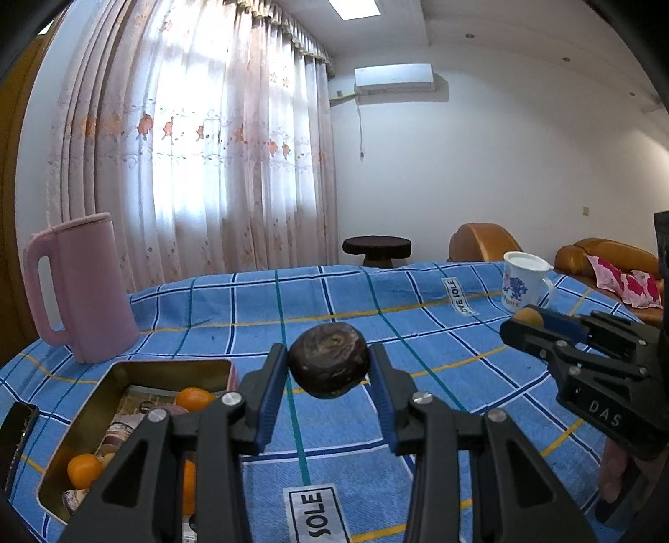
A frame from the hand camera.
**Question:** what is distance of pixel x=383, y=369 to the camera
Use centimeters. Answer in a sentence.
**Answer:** Pixel x=383, y=369 is at a depth of 9.7 cm.

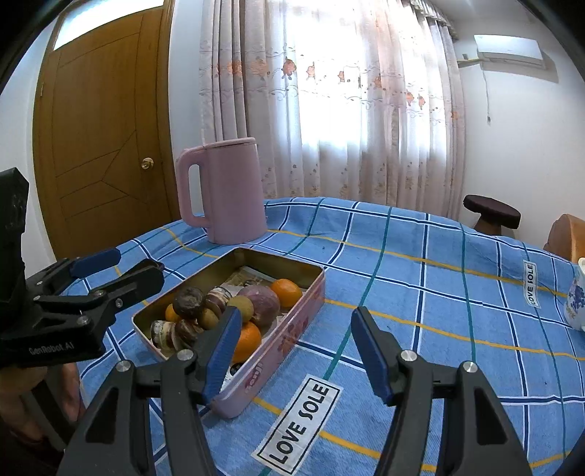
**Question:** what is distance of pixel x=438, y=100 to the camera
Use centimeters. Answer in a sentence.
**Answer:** Pixel x=438, y=100 is at a depth of 132.9 cm.

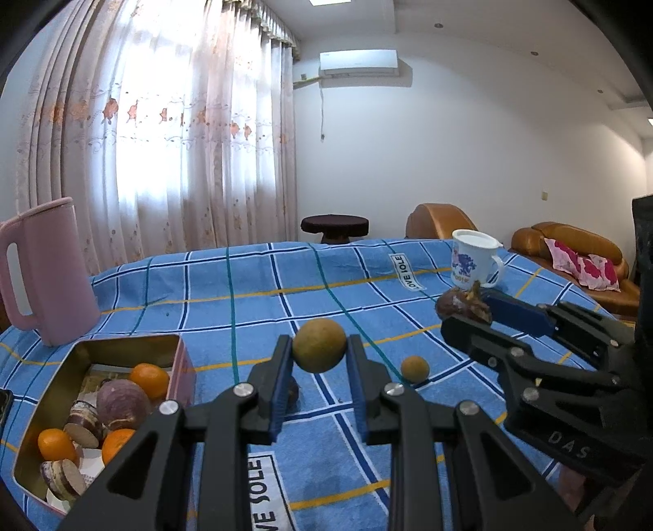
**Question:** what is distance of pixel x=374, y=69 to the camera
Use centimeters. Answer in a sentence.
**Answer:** Pixel x=374, y=69 is at a depth of 176.6 cm.

